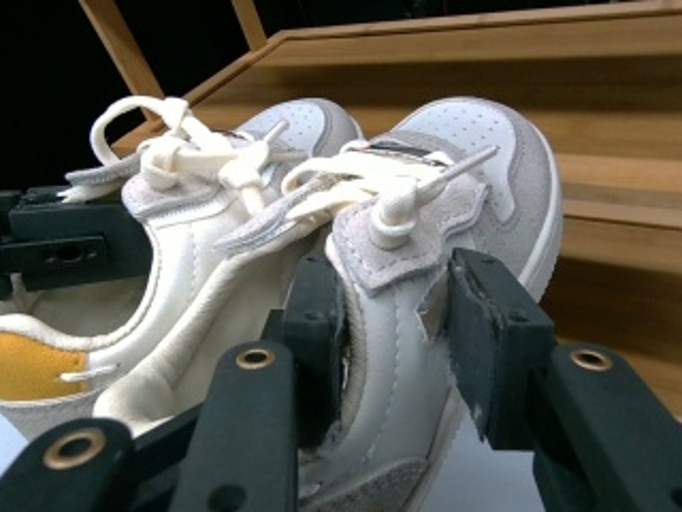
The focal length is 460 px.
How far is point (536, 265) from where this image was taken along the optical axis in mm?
128

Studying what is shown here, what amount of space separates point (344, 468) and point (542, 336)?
0.04 m

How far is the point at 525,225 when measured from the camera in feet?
0.42

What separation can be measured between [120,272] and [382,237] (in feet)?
0.33

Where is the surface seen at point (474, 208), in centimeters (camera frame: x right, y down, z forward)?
(3.2, -1.1, 11.0)

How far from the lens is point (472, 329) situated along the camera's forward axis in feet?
0.26

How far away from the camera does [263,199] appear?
0.11 meters

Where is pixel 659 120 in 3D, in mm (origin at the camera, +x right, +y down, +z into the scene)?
(150, -64, 212)

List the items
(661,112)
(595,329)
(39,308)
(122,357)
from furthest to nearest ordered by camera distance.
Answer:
(595,329) → (661,112) → (39,308) → (122,357)

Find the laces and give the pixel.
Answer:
(229, 161)

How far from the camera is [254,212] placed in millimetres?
106

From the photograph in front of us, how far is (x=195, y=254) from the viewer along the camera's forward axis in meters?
0.10

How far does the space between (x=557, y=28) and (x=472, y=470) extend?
12.19 inches

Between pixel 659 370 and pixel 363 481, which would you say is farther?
pixel 659 370

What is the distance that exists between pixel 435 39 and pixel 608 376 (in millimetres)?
359

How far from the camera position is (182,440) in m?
0.07

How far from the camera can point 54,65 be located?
96.7 cm
